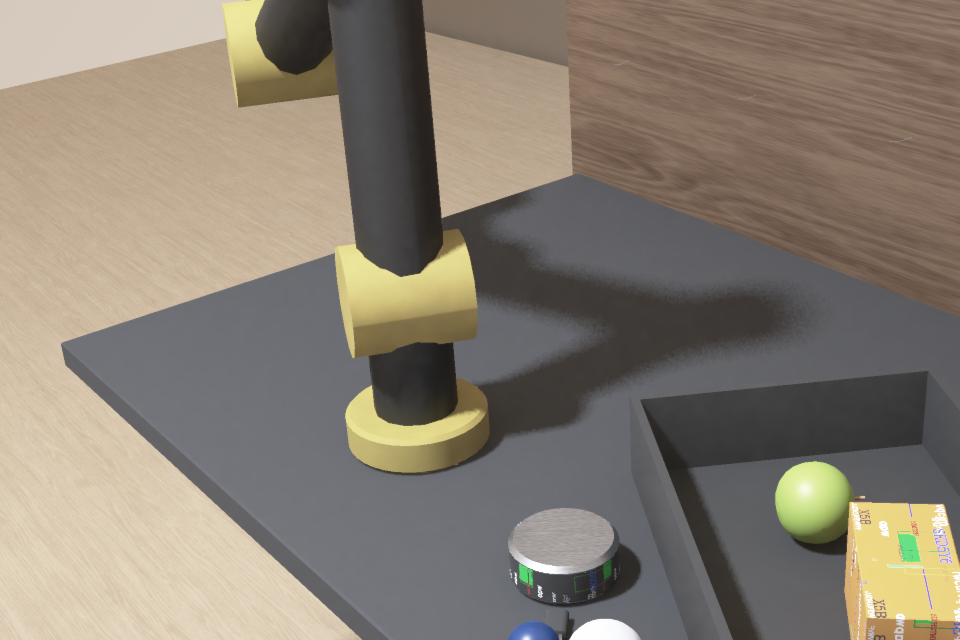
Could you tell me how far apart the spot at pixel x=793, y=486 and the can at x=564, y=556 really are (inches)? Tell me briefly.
That's roughly 7.3 inches.
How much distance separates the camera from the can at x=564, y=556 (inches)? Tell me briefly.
Estimated at 41.4 inches.
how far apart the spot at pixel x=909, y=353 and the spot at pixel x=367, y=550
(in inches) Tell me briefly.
I'd say 22.9 inches.
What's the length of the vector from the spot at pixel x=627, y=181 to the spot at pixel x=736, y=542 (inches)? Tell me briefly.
My estimate is 30.8 inches.
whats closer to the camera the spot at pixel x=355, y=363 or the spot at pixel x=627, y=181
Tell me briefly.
Going with the spot at pixel x=355, y=363.
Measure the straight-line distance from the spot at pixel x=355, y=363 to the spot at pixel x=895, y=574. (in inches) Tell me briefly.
My estimate is 25.8 inches.
